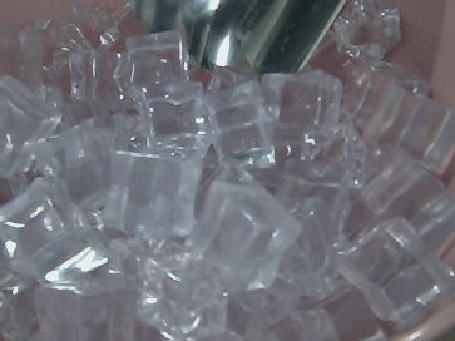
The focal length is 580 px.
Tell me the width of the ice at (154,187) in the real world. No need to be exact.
0.03 meters
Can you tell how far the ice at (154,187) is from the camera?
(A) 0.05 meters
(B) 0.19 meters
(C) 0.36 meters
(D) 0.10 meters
(B)
